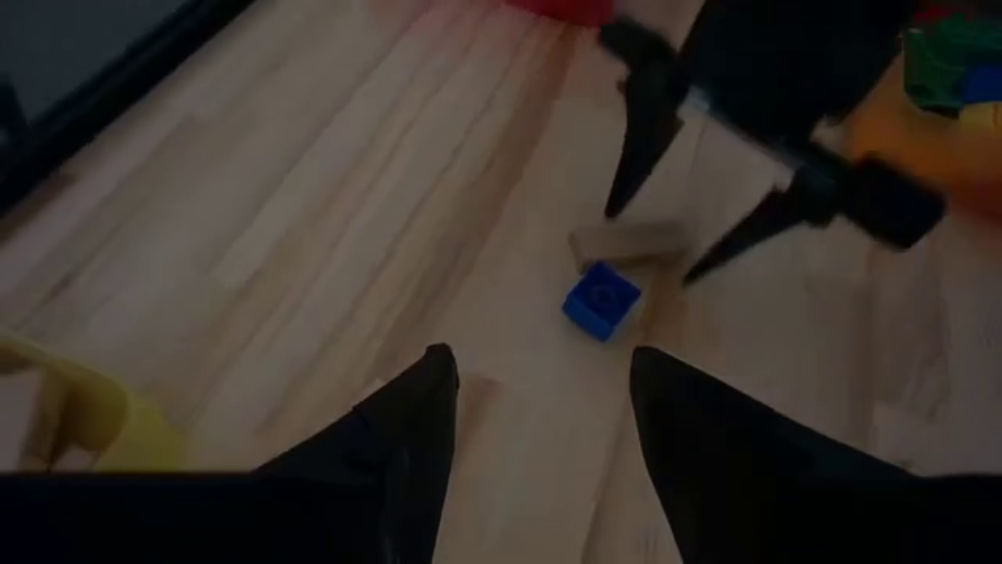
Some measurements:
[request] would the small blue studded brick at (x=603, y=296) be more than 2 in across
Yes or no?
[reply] No.
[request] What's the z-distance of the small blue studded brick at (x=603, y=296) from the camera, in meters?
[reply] 0.294 m.
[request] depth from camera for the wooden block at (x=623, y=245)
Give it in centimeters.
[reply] 33.4 cm.
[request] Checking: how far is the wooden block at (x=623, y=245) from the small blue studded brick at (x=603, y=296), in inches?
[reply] 2.2 in.
